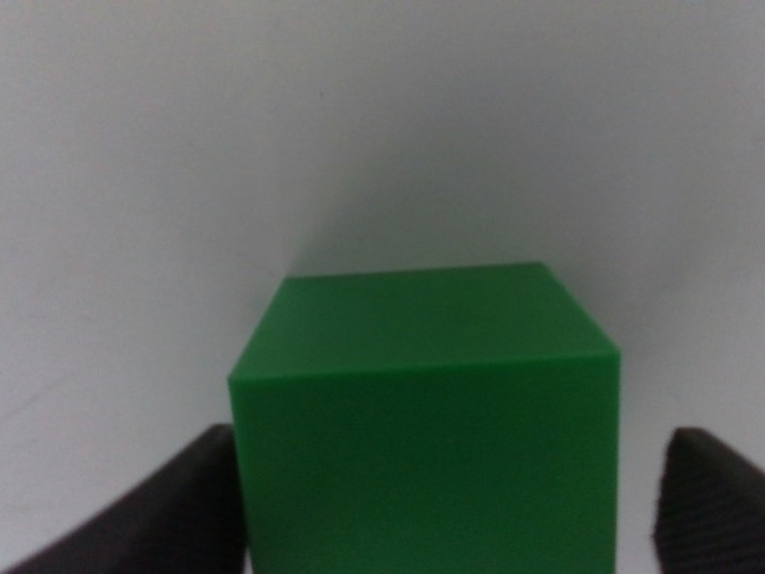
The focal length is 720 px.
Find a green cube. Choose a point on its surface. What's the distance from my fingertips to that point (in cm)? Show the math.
Where the fingertips would meet: pixel (458, 479), depth ≈ 11.9 cm
Green cube: pixel (426, 380), depth ≈ 9.5 cm
Forward = object depth - fingertip depth = 9.5 - 11.9 = -2.4 cm
Right of the fingertips ≈ -0.5 cm
Down from the fingertips ≈ -1.9 cm
Total distance = √(forward² + right² + down²) = √((-2.4)² + (-0.5)² + (-1.9)²) = 3.1 cm
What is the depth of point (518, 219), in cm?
13.7
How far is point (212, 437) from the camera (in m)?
0.110
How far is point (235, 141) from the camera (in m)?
0.131
